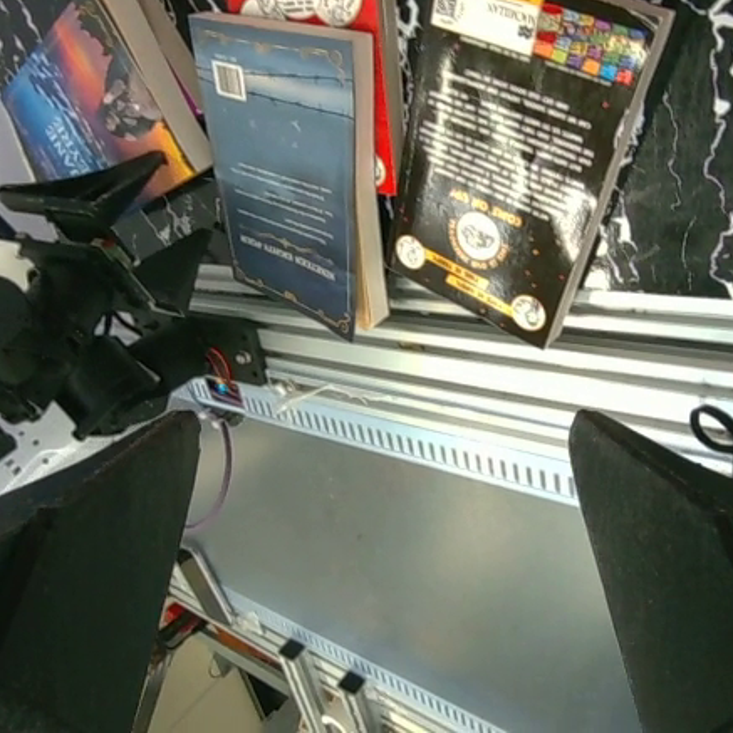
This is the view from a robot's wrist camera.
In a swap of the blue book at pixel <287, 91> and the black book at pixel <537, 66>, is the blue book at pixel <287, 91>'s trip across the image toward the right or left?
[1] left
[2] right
2
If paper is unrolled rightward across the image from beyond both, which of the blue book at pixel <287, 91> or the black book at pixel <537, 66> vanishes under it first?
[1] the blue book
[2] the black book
1
